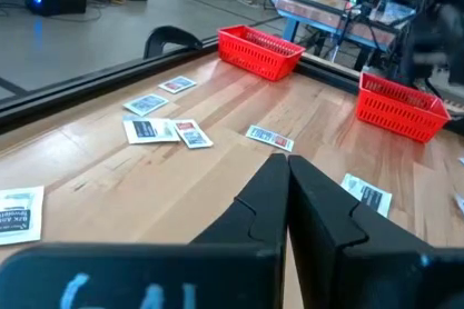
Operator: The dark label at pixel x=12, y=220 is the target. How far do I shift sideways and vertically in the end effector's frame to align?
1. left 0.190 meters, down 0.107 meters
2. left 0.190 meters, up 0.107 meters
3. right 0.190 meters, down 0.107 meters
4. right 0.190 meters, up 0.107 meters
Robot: 1
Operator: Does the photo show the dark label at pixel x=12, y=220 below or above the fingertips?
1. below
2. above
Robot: 1
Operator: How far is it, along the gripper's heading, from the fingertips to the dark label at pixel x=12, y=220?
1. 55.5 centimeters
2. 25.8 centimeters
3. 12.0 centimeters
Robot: 3
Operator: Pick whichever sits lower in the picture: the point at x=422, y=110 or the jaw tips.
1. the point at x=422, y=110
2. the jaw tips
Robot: 2
